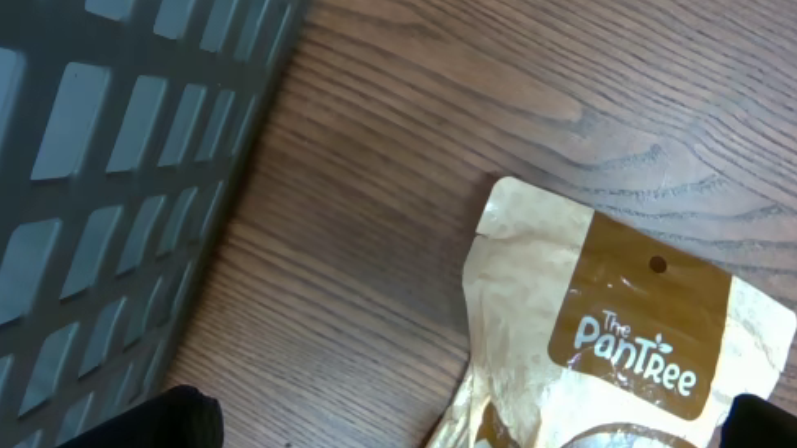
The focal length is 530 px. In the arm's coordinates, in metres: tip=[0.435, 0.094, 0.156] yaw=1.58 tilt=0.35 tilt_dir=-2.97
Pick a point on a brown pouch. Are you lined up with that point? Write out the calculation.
Brown pouch: pixel (627, 362)
Going straight down, the gripper lands at: (480, 277)
Offset right in the image ≈ 0.060 m
Offset up in the image ≈ -0.031 m
Image right, in the arm's axes = (cos(yaw), sin(yaw)) = (cos(1.58), sin(1.58)) = (-0.009, 1.000)
Image up, in the arm's axes = (-sin(yaw), cos(yaw)) = (-1.000, -0.009)
Move = offset right · image right + offset up · image up = 0.060 · (-0.009, 1.000) + (-0.031) · (-1.000, -0.009) = (0.030, 0.060) m
Goal = tip + move = (0.435, 0.094) + (0.030, 0.060) = (0.465, 0.154) m
Length of the move = √(0.030² + 0.060²) = 0.067 m
Lined up (within 0.02 m)? 0.067 ≥ 0.02, so no
